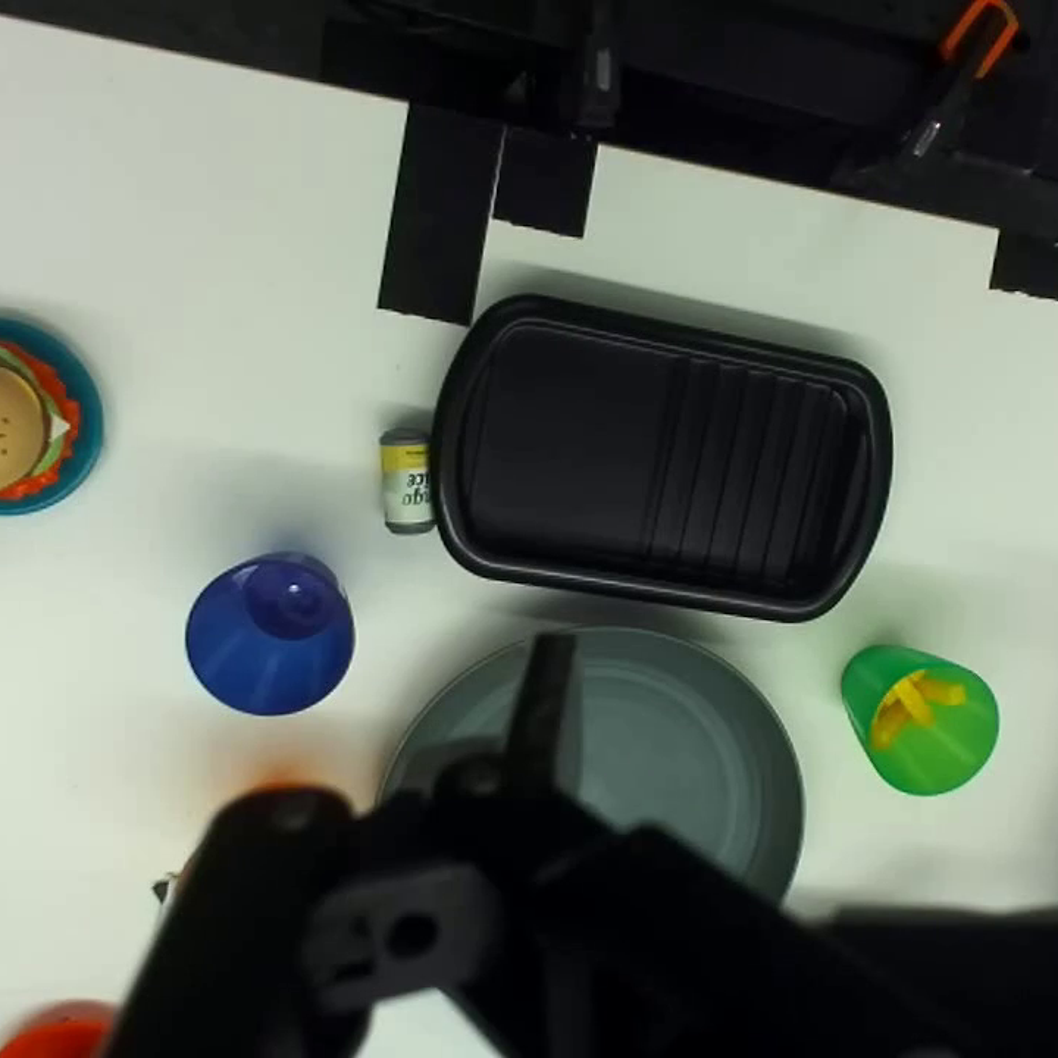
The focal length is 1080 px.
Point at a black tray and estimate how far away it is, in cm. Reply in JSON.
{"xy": [663, 453], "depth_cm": 62.0}
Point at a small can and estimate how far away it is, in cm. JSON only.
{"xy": [401, 443], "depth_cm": 57.7}
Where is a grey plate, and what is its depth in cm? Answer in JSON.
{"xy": [676, 761], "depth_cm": 65.5}
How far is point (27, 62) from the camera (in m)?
0.53
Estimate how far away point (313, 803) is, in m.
0.11
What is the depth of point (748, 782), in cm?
66.3
